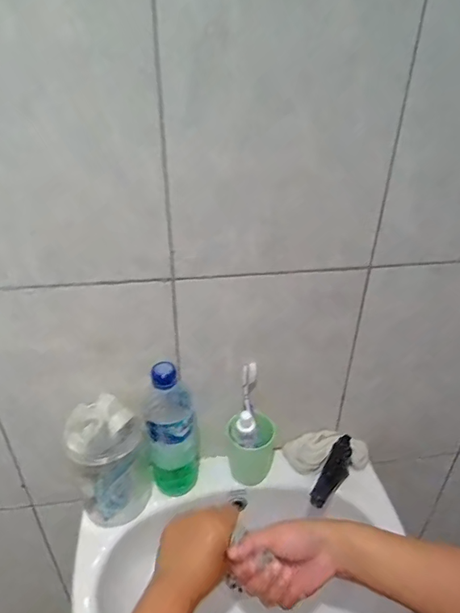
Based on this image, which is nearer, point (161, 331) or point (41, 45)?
point (41, 45)

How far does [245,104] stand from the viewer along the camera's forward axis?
40.9 centimetres

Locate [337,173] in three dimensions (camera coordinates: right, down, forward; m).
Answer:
(0.117, -0.146, 0.463)

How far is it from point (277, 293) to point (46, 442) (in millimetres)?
393

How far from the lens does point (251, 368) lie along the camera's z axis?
571mm

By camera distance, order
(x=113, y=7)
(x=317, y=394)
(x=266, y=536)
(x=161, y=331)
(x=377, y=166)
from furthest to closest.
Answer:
(x=317, y=394) → (x=161, y=331) → (x=377, y=166) → (x=266, y=536) → (x=113, y=7)

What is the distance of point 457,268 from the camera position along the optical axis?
0.553 metres

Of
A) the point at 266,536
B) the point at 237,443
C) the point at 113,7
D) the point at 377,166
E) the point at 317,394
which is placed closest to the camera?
the point at 113,7

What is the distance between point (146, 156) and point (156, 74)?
0.075 m

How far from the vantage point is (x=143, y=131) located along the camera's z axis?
0.416 m

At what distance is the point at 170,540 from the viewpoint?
0.419 meters

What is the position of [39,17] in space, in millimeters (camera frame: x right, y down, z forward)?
(-162, -247, 360)

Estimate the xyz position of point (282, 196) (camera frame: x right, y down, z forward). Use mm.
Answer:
(58, -120, 462)

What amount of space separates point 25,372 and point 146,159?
1.020 ft

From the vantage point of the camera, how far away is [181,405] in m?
0.588

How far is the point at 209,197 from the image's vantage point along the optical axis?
0.453 metres

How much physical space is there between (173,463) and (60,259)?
0.985 feet

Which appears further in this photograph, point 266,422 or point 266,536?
point 266,422

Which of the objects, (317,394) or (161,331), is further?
(317,394)

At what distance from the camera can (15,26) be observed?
1.183 ft

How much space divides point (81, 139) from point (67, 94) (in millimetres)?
41

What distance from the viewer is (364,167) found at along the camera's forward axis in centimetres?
46.5

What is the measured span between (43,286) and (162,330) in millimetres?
147
